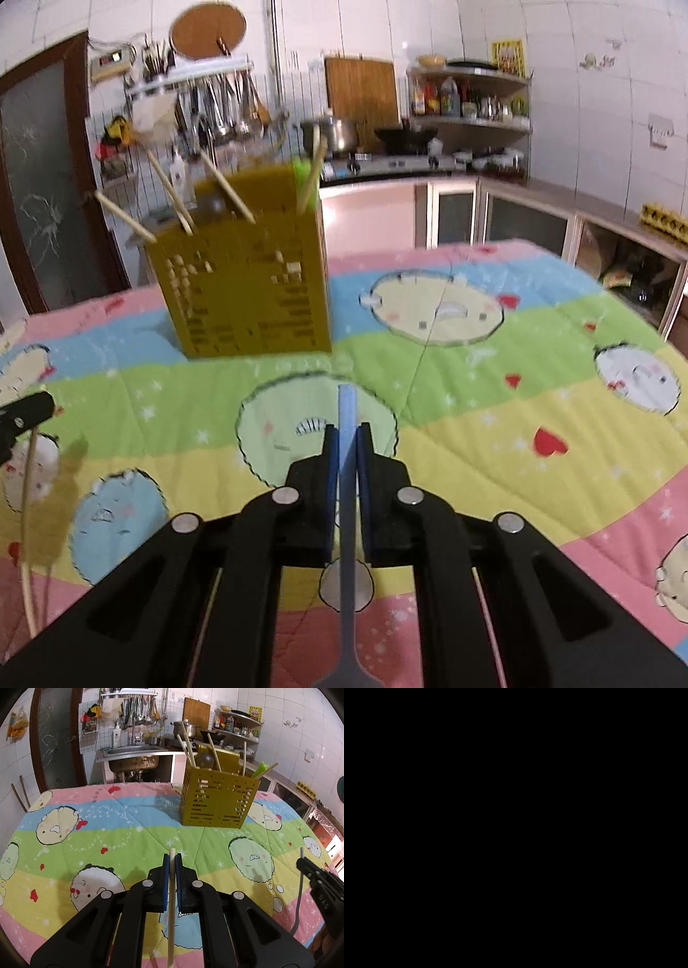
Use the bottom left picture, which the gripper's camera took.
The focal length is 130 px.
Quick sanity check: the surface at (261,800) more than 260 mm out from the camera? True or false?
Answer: true
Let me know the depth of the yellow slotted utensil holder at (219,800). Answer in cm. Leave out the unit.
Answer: 25.2
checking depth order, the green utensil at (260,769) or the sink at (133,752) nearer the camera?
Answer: green utensil
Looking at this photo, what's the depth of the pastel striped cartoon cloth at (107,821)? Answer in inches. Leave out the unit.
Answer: 10.6
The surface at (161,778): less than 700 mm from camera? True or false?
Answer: false
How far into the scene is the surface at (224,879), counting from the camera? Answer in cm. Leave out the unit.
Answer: 19.5
